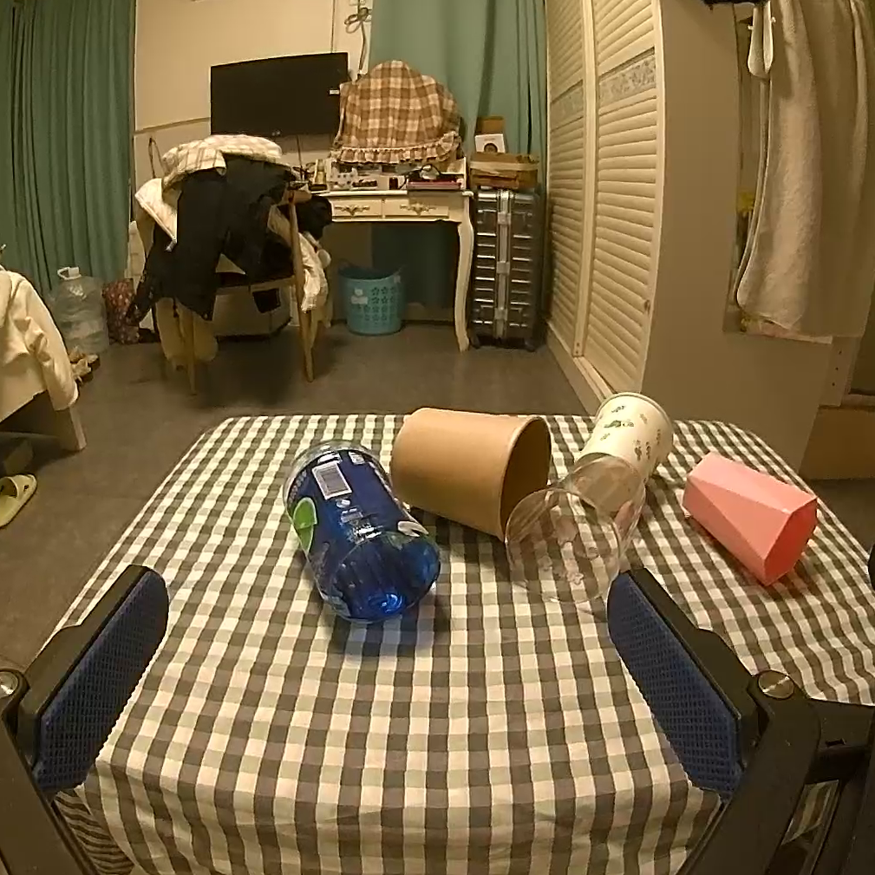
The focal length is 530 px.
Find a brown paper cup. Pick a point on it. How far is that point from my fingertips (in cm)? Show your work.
Where the fingertips would meet: pixel (386, 559), depth ≈ 13.1 cm
Brown paper cup: pixel (457, 466), depth ≈ 32.8 cm
Forward = object depth - fingertip depth = 32.8 - 13.1 = 19.7 cm
Right of the fingertips ≈ 4.3 cm
Down from the fingertips ≈ -0.6 cm
Straight-line distance = √(forward² + right² + down²) = √(19.7² + 4.3² + (-0.6)²) = 20.2 cm
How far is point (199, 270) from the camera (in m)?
1.509
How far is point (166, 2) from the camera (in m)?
2.133
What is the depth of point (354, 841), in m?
0.176
